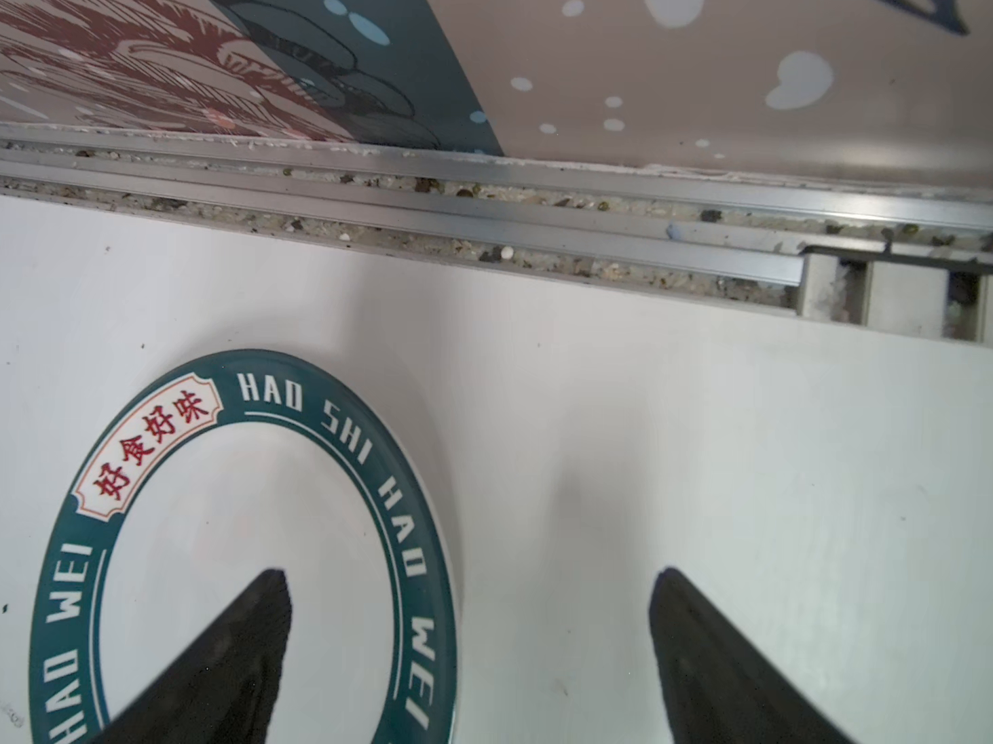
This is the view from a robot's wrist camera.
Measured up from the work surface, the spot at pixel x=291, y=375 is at 15 millimeters.
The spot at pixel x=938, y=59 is 21 millimeters above the work surface.
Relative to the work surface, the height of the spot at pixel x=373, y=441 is 15 millimeters.
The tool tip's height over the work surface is 61 millimeters.
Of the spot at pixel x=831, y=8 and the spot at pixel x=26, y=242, the spot at pixel x=26, y=242 is lower.
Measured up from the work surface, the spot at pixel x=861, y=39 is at 28 millimeters.
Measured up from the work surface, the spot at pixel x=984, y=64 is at 19 millimeters.
